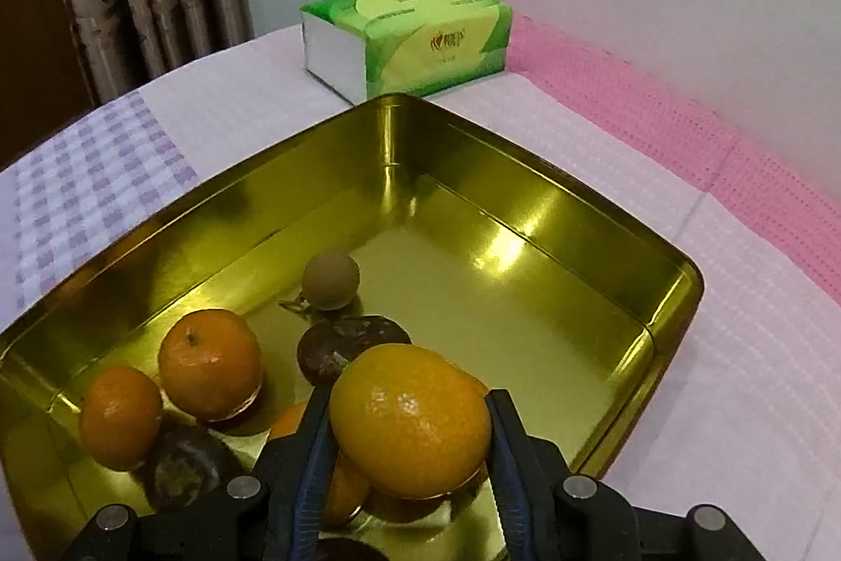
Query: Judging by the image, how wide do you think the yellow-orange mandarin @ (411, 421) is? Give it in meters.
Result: 0.037
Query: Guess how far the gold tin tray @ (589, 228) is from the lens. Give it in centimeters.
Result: 18.0
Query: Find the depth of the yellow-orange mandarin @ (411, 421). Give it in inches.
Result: 3.7
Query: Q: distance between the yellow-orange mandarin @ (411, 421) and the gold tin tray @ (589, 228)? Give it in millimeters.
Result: 126
